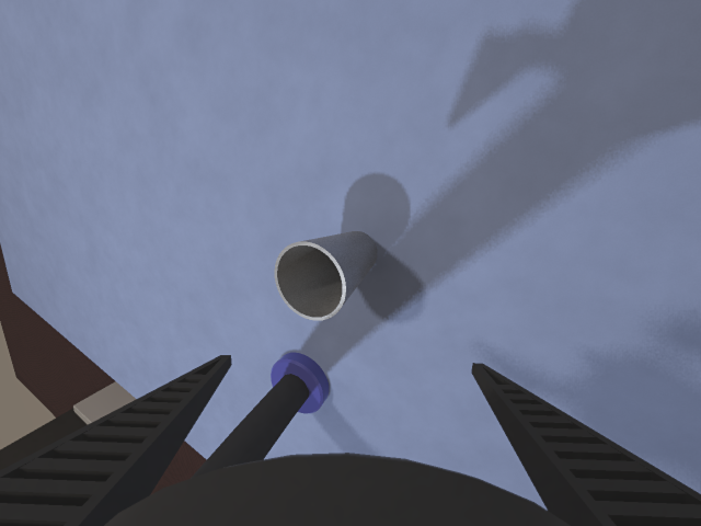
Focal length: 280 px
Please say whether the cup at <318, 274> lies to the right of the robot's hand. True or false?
false
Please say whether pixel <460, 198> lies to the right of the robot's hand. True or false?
true
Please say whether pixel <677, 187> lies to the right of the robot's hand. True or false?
true
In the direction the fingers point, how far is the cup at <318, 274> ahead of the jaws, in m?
0.174
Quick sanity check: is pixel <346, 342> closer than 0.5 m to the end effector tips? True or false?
true
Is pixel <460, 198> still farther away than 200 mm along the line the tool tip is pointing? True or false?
false
